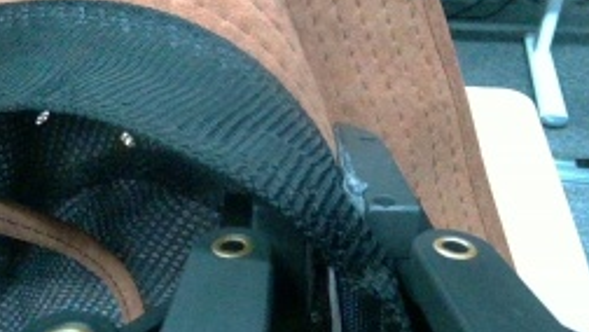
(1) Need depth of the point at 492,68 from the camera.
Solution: 5.4ft
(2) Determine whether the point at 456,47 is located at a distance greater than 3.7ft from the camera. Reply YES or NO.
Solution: YES
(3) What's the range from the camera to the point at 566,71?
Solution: 5.2ft
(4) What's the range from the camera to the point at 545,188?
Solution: 1.3ft
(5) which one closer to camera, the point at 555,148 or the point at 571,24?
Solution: the point at 555,148
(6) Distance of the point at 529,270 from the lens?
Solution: 1.1ft
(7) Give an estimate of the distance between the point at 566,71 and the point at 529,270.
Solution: 4.9ft
